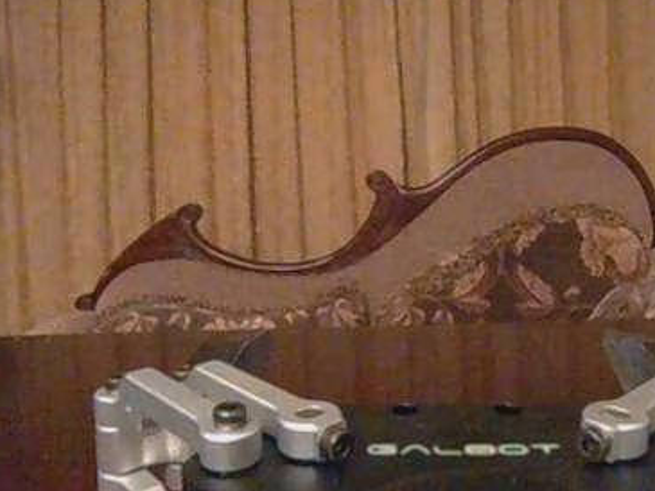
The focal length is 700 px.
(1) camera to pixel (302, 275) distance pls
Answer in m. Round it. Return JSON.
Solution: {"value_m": 2.1}
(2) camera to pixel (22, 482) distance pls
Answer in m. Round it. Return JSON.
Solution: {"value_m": 0.5}
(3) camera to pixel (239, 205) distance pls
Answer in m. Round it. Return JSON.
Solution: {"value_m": 2.6}
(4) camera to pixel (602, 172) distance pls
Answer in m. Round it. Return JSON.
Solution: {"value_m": 1.9}
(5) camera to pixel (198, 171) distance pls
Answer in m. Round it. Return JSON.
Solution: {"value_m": 2.6}
